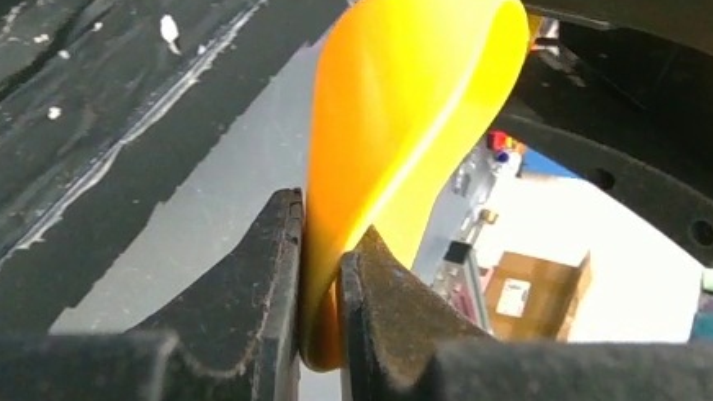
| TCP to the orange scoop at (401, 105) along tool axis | 0.7 cm |
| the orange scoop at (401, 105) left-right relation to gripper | right |
